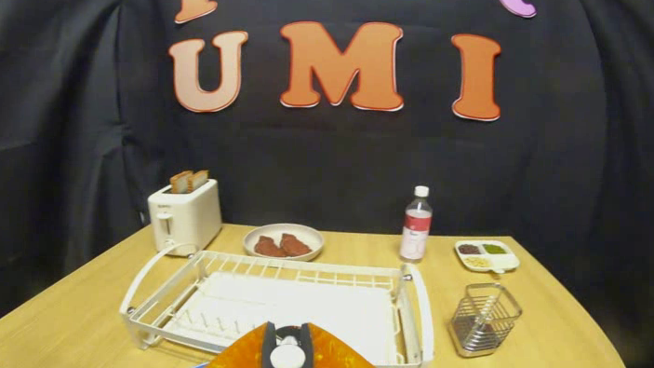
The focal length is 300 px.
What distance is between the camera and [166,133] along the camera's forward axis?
904 mm

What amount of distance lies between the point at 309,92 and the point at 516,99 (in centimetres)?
62.9

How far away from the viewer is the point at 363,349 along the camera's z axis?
0.362 m

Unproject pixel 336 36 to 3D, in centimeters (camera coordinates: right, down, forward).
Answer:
(4.0, -48.1, 77.8)

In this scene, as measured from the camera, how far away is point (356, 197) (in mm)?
887

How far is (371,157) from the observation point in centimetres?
85.5

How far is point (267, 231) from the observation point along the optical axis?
77.1cm

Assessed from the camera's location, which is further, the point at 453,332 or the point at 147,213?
the point at 147,213

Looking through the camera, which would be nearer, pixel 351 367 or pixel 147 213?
pixel 351 367

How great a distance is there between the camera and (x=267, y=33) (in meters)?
0.793

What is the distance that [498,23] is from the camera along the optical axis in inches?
27.54

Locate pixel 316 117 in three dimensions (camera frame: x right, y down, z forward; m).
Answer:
(-0.025, -0.215, 0.845)

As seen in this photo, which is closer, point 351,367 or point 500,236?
point 351,367

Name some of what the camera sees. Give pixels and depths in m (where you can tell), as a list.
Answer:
- spoon (288, 359)
- table (54, 342): 0.249 m

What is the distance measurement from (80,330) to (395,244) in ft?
2.395

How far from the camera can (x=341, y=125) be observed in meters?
0.843

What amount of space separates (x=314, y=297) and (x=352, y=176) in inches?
18.23

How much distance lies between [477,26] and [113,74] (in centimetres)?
117.0
